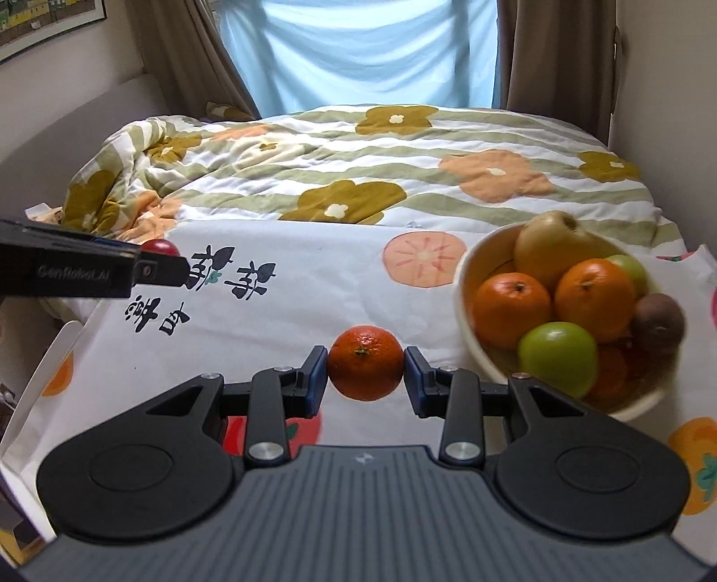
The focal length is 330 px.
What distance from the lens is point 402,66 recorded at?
129.4 cm

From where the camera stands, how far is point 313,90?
4.712 ft

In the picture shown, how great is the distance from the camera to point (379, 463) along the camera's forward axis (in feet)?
0.179

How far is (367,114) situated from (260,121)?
1.541 feet

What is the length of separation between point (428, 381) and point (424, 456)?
0.155 ft

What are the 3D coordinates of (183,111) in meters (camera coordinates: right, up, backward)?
(-0.961, 0.889, -1.445)

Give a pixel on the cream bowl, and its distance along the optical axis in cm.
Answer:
(466,291), 24.1 cm

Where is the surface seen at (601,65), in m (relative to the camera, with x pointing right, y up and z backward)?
(0.959, 0.850, -0.871)

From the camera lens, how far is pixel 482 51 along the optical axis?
1.169 meters

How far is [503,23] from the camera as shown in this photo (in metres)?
0.977

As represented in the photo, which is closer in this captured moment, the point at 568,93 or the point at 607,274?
the point at 607,274

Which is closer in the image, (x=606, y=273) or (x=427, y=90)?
(x=606, y=273)

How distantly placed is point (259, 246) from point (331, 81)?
4.488 feet

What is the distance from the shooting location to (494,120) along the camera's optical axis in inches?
38.84

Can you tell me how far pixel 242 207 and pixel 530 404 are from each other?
0.851 metres

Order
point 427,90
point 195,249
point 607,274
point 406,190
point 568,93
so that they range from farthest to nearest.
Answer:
point 427,90
point 568,93
point 406,190
point 195,249
point 607,274

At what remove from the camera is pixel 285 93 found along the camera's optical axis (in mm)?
1465

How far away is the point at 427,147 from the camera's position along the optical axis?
0.899 meters
